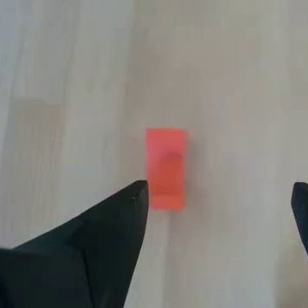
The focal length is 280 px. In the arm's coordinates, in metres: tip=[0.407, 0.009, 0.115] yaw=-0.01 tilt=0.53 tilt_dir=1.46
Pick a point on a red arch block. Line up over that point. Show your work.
Red arch block: at (167, 168)
Spot straight below the gripper: (198, 200)
Error right in the image ~ -0.025 m
Error up in the image ~ 0.025 m
Image right, in the arm's axes = (cos(yaw), sin(yaw)) = (cos(-0.01), sin(-0.01)) = (1.000, -0.010)
Image up, in the arm's axes = (-sin(yaw), cos(yaw)) = (0.010, 1.000)
Move = error right * image right + error up * image up = -0.025 * (1.000, -0.010) + 0.025 * (0.010, 1.000) = (-0.025, 0.025) m
New position = tip + move = (0.407, 0.009) + (-0.025, 0.025) = (0.382, 0.034) m
Length of the move = sqrt((-0.025)**2 + 0.025**2) = 0.035 m
Lined up to begin with (within 0.02 m)? 0.035 >= 0.02, so no
